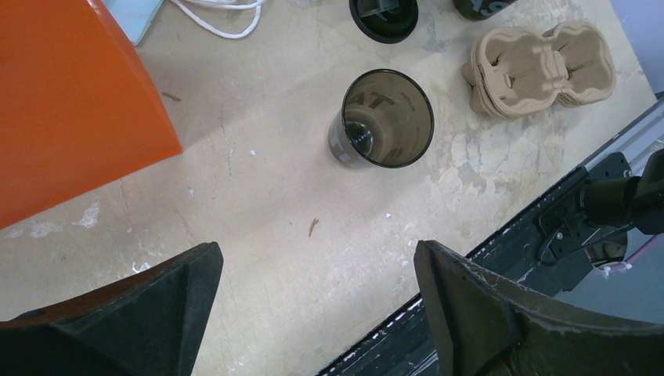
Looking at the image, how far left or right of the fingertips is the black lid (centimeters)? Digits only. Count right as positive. 6.9
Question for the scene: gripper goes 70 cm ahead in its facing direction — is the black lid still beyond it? no
